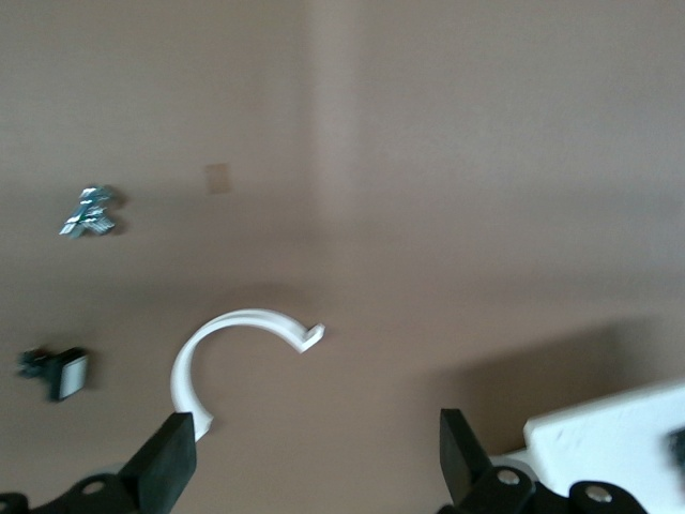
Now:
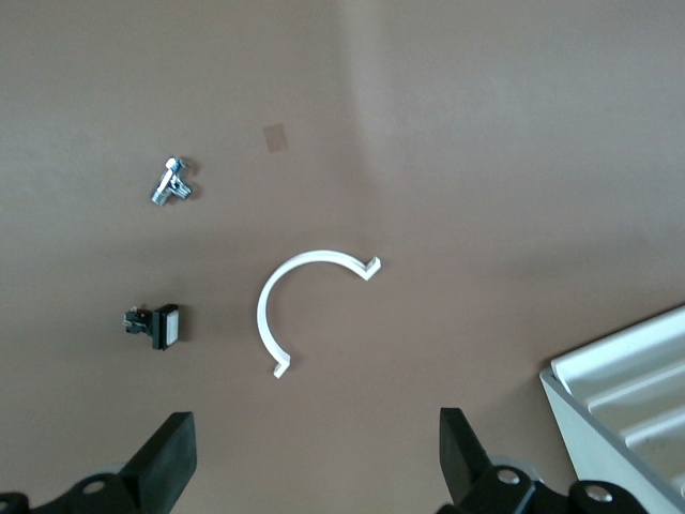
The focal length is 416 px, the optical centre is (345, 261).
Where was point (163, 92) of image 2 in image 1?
[89, 109]
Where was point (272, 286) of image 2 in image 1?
[197, 343]
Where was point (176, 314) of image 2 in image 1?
[81, 361]
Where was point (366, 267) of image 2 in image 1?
[306, 336]
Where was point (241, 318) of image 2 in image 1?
[158, 373]
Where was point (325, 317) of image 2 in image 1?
[255, 382]
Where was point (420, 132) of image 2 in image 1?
[385, 193]
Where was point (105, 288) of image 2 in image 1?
[0, 322]
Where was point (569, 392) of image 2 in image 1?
hidden
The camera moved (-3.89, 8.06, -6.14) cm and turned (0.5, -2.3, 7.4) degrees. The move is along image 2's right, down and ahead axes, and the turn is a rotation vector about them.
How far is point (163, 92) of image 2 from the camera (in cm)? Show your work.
Match in image 1: (89, 109)
Lens distortion: small
Corrected for the turn = (89, 109) rotated by (-0.5, 2.3, -7.4) degrees = (96, 149)
Shift in x = 96 − 163 = -67 px
Pixels from centre = 96 − 345 = -249 px
Depth = (focal length × move right − pixels from centre × move ahead) ÷ shift = (416 × (-3.89) − (-249) × (-6.14)) ÷ (-67) = (-1618.24 − 1528.86) ÷ (-67) = -3147.1 ÷ (-67) = 47.0 cm
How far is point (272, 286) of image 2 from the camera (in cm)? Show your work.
Match in image 1: (197, 343)
Lens distortion: small
Corrected for the turn = (197, 343) rotated by (-0.5, 2.3, -7.4) degrees = (227, 363)
Shift in y = 363 − 286 = 77 px
Pixels from centre = 363 − 261 = 102 px
Depth = (focal length × move down − pixels from centre × move ahead) ÷ shift = (416 × 8.06 − 102 × (-6.14)) ÷ 77 = (3352.96 − (-626.28)) ÷ 77 = 3979.24 ÷ 77 = 51.7 cm
